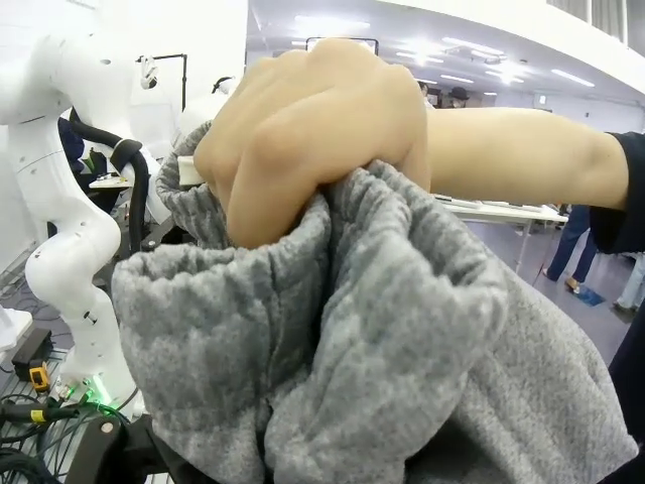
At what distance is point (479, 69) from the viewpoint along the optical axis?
497.7 cm

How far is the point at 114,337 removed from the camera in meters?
0.65

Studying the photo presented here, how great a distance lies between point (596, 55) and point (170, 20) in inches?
198.47

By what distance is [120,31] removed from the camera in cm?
271.6

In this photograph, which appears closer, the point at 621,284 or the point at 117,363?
the point at 117,363

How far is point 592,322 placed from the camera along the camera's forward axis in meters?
2.29

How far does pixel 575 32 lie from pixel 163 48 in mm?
4753

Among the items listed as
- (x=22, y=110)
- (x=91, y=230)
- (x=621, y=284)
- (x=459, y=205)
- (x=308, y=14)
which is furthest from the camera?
(x=308, y=14)

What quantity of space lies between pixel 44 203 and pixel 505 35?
4.87m

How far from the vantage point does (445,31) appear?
395.7 cm

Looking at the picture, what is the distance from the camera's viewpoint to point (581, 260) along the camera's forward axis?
103.75 inches

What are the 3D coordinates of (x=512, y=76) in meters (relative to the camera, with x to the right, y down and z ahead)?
(3.134, -2.914, 4.999)

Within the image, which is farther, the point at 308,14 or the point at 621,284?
the point at 308,14

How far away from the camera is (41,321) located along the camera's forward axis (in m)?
1.98

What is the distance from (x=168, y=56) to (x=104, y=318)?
2.14 m

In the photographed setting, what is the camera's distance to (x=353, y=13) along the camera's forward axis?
3686 mm

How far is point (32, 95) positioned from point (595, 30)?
532.0 cm

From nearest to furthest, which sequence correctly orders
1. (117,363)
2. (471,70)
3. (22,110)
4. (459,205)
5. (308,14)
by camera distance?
(22,110), (117,363), (459,205), (308,14), (471,70)

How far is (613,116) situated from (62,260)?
6596 mm

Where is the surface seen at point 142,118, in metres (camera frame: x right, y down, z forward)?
(-1.250, -0.926, 2.205)

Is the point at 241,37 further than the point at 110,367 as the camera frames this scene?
Yes

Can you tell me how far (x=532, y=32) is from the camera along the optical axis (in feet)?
10.80

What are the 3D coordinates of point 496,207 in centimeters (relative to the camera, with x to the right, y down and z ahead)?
(96.1, -25.0, 186.6)
